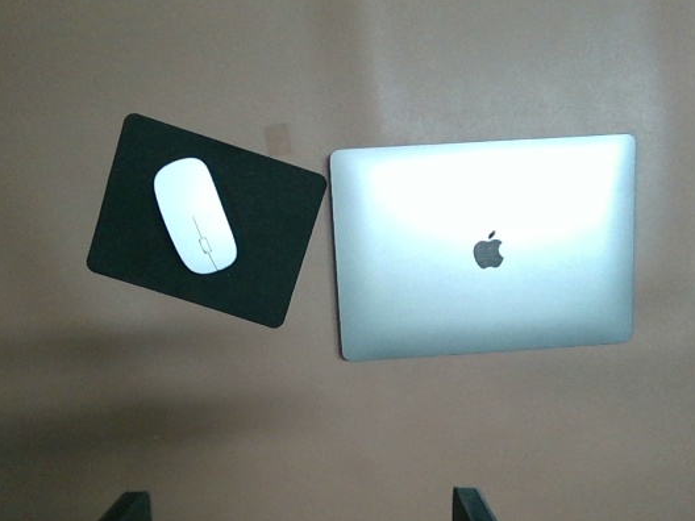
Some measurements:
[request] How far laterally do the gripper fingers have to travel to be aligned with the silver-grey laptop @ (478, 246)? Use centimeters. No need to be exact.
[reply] right by 15 cm
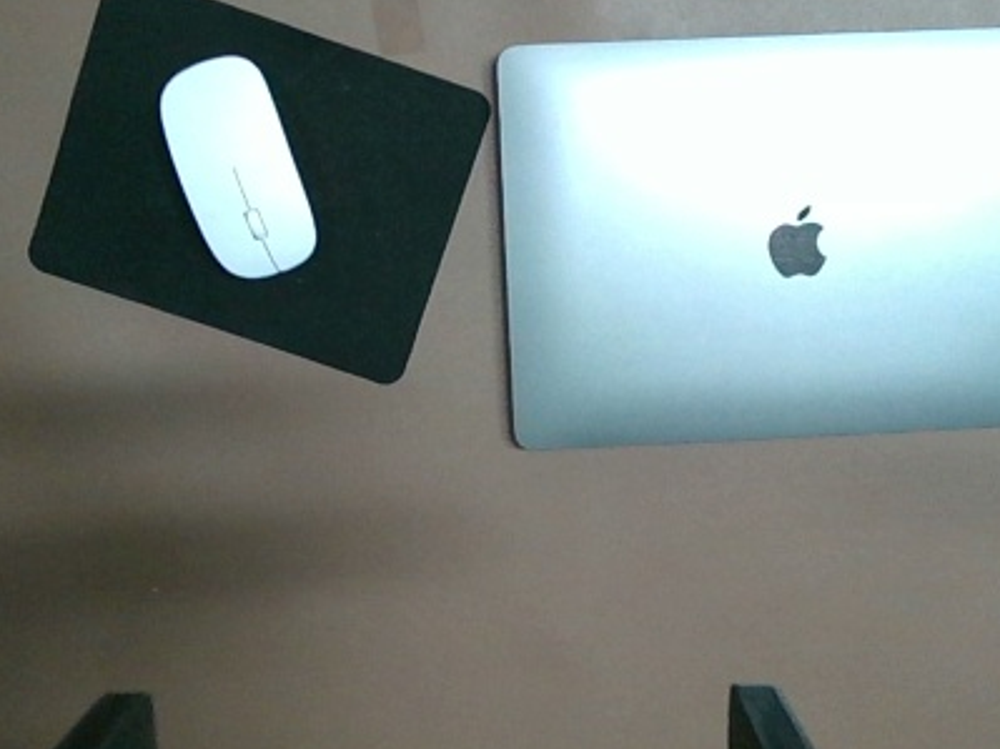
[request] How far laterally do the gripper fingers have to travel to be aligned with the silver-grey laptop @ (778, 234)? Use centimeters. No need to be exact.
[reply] right by 15 cm
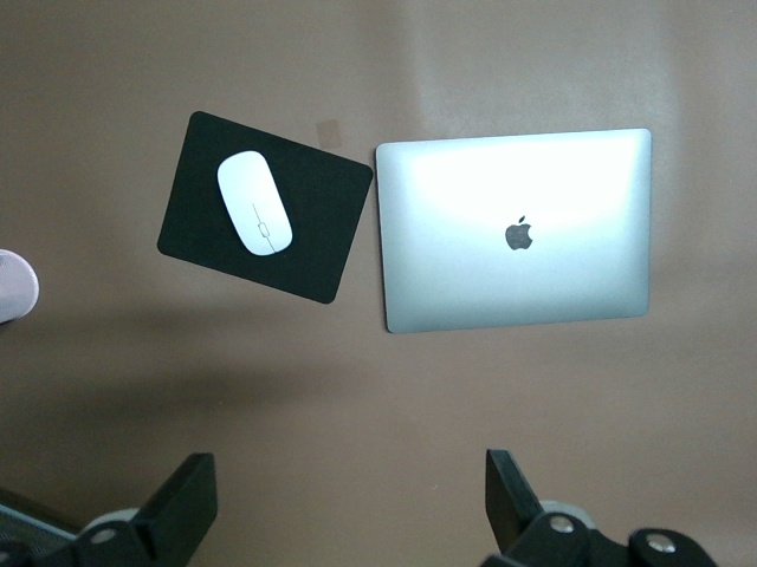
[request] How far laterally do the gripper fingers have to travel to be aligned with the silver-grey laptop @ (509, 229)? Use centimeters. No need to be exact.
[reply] right by 15 cm
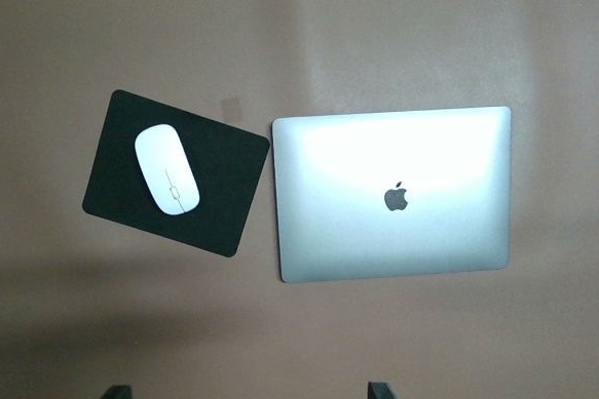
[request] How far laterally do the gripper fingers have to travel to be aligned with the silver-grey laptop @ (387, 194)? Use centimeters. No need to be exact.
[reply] right by 15 cm
